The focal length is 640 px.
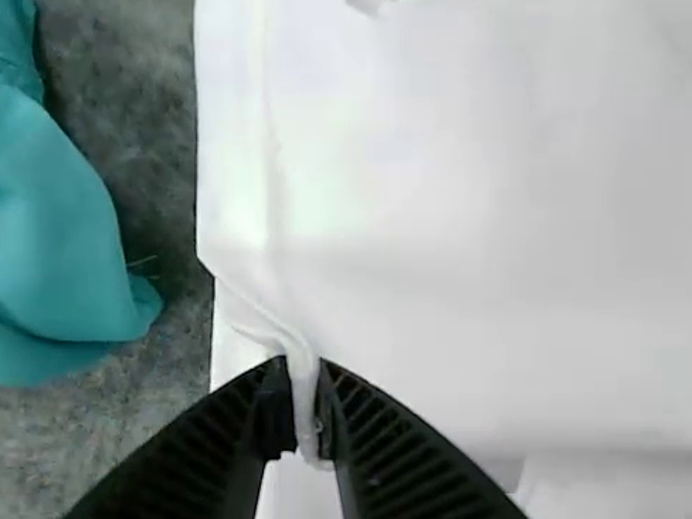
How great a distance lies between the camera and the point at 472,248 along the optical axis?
6.01 inches

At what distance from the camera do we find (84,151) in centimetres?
16.8

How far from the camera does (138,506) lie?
0.09 meters

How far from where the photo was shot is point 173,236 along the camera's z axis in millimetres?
169

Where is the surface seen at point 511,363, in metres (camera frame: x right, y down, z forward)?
(0.039, 0.024, 0.152)

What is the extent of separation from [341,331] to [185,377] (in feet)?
0.15

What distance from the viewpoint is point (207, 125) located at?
0.15 m

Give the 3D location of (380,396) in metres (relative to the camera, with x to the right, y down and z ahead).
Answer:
(0.006, 0.024, 0.114)

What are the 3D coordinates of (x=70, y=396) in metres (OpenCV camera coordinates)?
(-0.073, 0.036, 0.170)

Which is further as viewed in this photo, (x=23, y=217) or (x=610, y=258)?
(x=610, y=258)

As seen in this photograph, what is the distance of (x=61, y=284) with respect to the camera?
5.01 inches

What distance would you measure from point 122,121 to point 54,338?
0.06m

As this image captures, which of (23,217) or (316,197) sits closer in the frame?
(23,217)

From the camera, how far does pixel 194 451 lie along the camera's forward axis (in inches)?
3.87

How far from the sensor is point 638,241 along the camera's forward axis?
0.502 ft

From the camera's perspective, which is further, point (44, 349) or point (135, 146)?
point (135, 146)

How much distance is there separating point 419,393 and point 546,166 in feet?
0.20

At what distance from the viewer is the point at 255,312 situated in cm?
15.3

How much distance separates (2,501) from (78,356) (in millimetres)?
63

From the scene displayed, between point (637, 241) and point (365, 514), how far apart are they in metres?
0.10

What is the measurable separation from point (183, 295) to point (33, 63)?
69mm
